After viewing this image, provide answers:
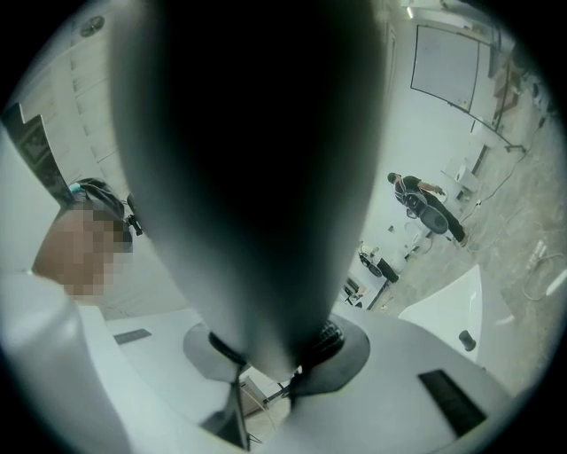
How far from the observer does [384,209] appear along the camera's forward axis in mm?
3137

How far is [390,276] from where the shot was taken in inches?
114.67

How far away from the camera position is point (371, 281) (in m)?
3.217

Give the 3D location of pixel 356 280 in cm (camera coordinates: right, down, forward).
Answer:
(212.0, 144.4, 339.7)

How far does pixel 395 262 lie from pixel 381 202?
66.73 inches

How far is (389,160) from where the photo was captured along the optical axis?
8.211ft

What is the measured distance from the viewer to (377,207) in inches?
130.09

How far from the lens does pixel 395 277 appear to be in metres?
2.776

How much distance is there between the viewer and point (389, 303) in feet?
6.976

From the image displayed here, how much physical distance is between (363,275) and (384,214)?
183.0cm

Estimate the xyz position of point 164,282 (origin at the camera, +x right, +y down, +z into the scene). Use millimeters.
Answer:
(-2011, 901, 1773)

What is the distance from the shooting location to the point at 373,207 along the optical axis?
134.41 inches

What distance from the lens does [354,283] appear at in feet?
11.022

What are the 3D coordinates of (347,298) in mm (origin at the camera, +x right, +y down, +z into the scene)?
(1744, 1818, 3129)

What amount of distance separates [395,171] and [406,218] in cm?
121.5
